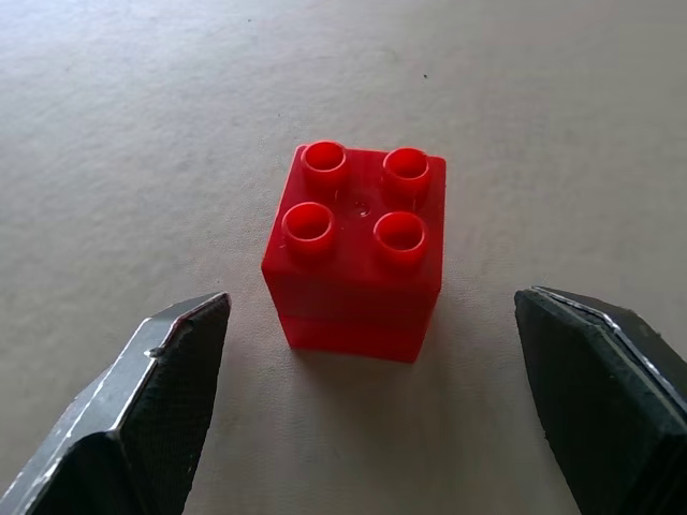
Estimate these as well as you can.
- range the spot at [272, 413] to the red brick located at [360, 251]: 4.5 cm
- the red brick located at [360, 251] distance from viewpoint: 7.9 cm
- front-most of the spot at [423, 142], the spot at [566, 288]: The spot at [566, 288]
- camera-to-spot at [647, 145] distance: 14.0 cm
- depth reading for the spot at [272, 413]: 9.7 cm
- range offset the spot at [269, 131] behind the spot at [525, 500]: 6.3 cm
